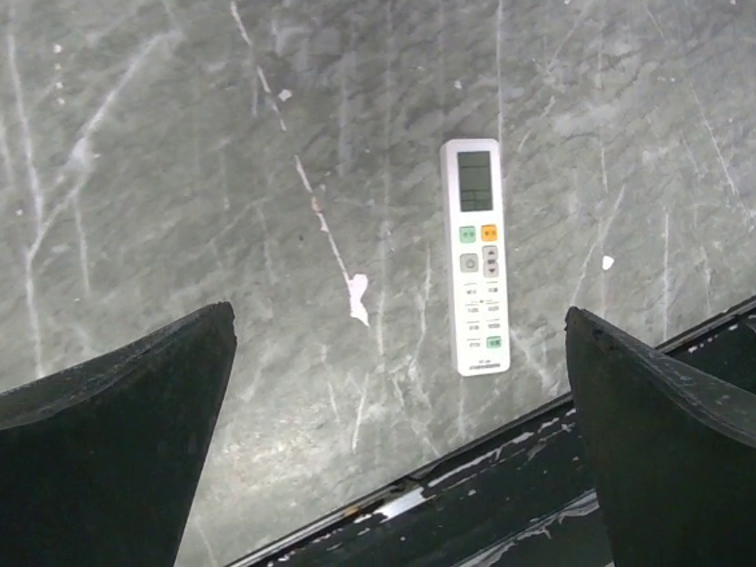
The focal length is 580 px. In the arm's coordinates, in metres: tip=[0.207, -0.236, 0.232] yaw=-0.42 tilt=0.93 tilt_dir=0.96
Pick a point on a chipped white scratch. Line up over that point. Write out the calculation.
Chipped white scratch: pixel (354, 280)
Spot straight below the gripper: (324, 283)
Error right in the picture ≈ 0.018 m
Error up in the picture ≈ 0.001 m
Picture right, in the arm's axes = (cos(yaw), sin(yaw)) = (cos(-0.42), sin(-0.42)) = (0.913, -0.408)
Picture up, in the arm's axes = (-sin(yaw), cos(yaw)) = (0.408, 0.913)
Move = error right × picture right + error up × picture up = 0.018 × (0.913, -0.408) + 0.001 × (0.408, 0.913) = (0.017, -0.006) m
Target = tip + move = (0.207, -0.236) + (0.017, -0.006) = (0.224, -0.242) m
Length of the move = √(0.017² + (-0.006)²) = 0.018 m
Lined up to begin with (within 0.02 m)? 0.018 < 0.02, so yes
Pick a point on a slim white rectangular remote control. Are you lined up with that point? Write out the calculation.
Slim white rectangular remote control: pixel (471, 156)
Spot straight below the gripper: (324, 283)
Error right in the picture ≈ 0.087 m
Error up in the picture ≈ 0.079 m
Picture right, in the arm's axes = (cos(yaw), sin(yaw)) = (cos(-0.42), sin(-0.42)) = (0.913, -0.408)
Picture up, in the arm's axes = (-sin(yaw), cos(yaw)) = (0.408, 0.913)
Move = error right × picture right + error up × picture up = 0.087 × (0.913, -0.408) + 0.079 × (0.408, 0.913) = (0.112, 0.037) m
Target = tip + move = (0.207, -0.236) + (0.112, 0.037) = (0.319, -0.199) m
Length of the move = √(0.112² + 0.037²) = 0.118 m
Lined up (within 0.02 m)? 0.118 ≥ 0.02, so no
